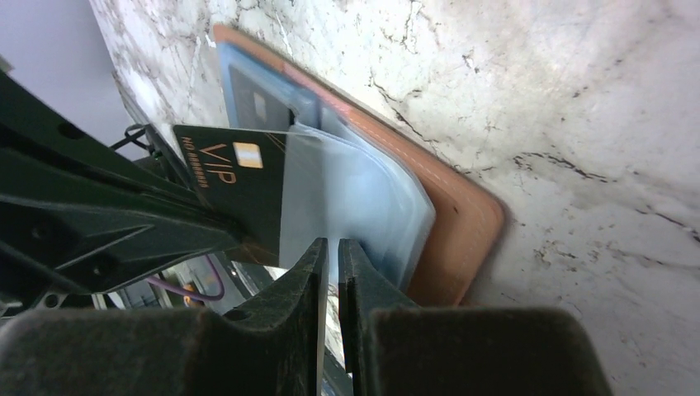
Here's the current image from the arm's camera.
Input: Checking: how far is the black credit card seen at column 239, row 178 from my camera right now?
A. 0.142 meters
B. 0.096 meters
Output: A.
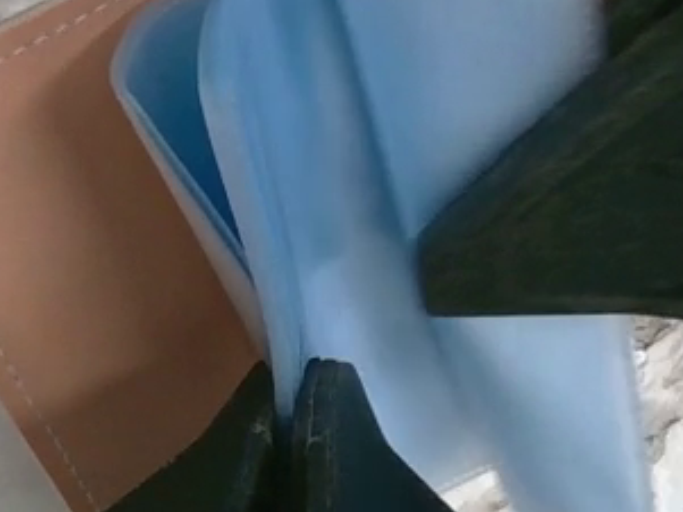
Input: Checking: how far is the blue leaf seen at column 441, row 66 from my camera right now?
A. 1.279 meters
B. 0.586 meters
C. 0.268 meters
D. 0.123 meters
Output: D.
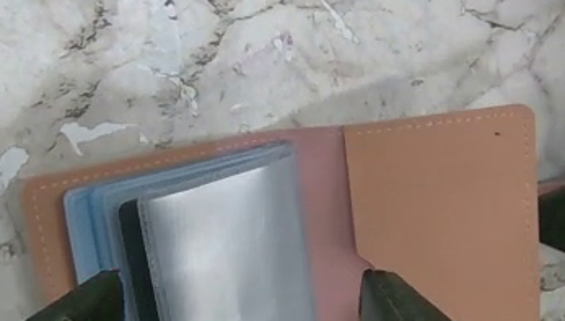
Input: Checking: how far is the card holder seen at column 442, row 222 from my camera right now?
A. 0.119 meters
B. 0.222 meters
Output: B.
